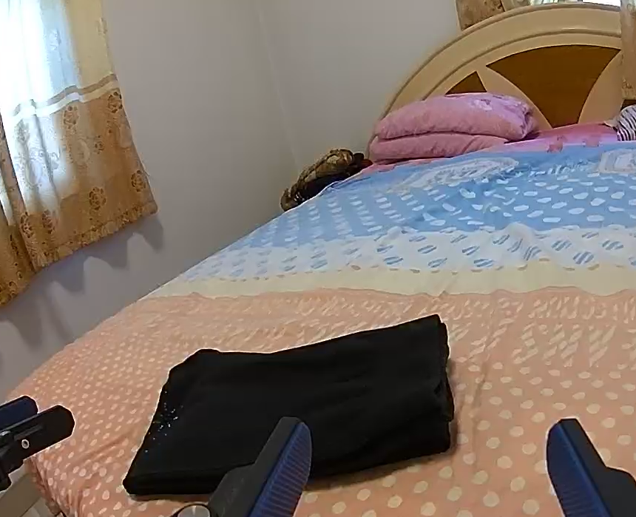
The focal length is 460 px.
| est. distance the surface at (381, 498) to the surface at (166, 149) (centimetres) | 193.0 |
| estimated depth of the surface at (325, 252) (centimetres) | 82.3 |
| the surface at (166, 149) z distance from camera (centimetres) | 193.0 |
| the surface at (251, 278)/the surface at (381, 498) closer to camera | surface at (381, 498) |
